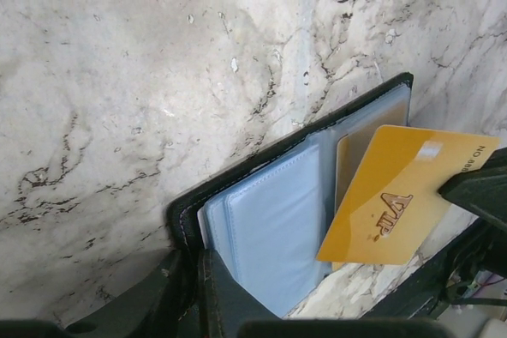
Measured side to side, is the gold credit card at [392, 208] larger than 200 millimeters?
no
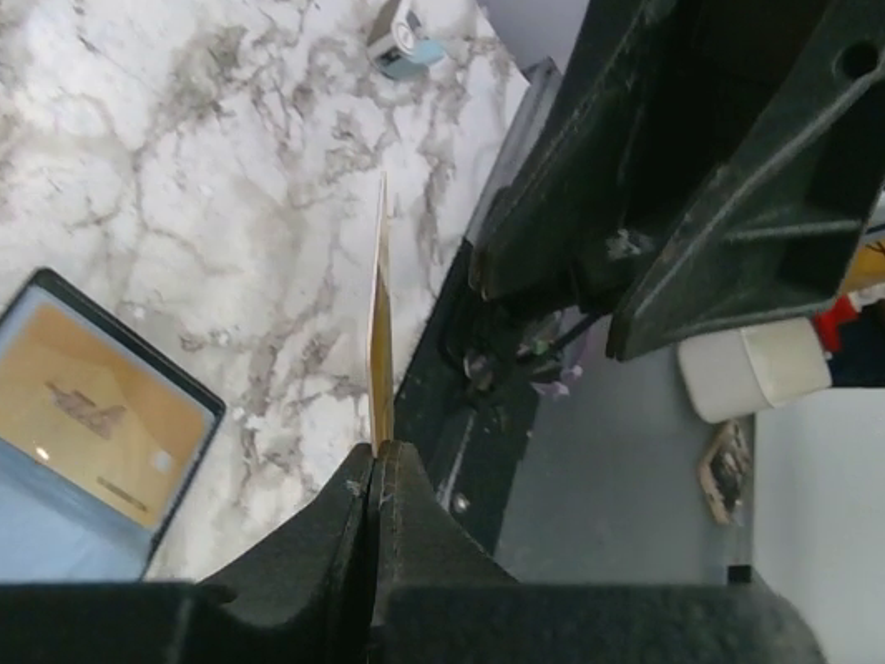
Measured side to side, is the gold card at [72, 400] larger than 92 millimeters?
no
